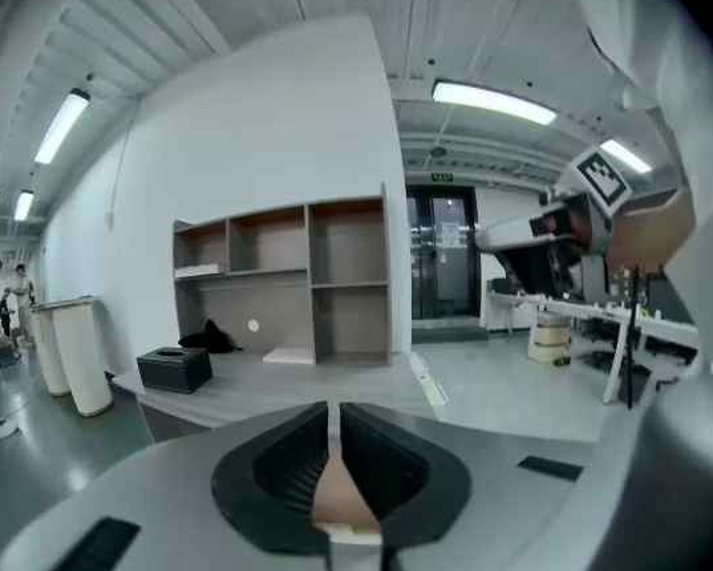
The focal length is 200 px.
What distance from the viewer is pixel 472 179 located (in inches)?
112.90

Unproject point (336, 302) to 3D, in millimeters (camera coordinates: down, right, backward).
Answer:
(64, -77, -770)

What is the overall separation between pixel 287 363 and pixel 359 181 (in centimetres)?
75.1

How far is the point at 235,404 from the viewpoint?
391 mm

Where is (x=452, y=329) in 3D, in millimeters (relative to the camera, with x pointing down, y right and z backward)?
(672, 1498, -2945)

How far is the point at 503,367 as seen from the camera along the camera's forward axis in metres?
1.664

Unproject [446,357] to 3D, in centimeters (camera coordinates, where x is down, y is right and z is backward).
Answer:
(79.8, 102.9, -208.7)

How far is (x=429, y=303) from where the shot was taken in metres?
3.273

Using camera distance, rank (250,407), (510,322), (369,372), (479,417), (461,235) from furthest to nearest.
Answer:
(461,235) > (510,322) > (479,417) > (369,372) > (250,407)

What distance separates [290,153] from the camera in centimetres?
77.5

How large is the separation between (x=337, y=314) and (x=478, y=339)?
264.7 centimetres

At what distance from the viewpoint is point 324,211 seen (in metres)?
0.720

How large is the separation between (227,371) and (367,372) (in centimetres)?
47.7

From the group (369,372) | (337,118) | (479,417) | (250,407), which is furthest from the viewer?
(479,417)

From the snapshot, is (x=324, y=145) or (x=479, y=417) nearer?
(x=324, y=145)

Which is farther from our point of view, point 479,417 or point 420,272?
point 420,272

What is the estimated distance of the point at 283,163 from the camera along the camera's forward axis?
0.778 metres

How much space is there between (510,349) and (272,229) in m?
2.736

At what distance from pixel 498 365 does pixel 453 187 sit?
9.584ft

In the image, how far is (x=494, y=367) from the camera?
1701 mm

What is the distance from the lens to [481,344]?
2.389m

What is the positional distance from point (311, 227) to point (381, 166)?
15.34 inches
